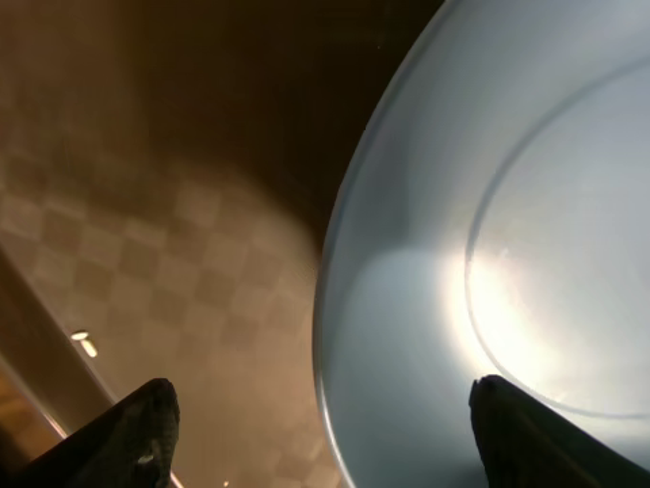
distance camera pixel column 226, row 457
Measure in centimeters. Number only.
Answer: 16.3
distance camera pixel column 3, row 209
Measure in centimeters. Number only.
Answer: 13.0
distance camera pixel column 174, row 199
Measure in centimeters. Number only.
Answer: 12.7
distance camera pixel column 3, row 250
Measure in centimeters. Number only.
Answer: 13.5
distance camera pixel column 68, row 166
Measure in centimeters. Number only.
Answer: 12.5
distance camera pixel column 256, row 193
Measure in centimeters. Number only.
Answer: 12.6
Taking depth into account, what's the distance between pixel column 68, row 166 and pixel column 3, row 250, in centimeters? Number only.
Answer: 3.7
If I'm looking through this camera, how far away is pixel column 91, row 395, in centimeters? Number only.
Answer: 15.5
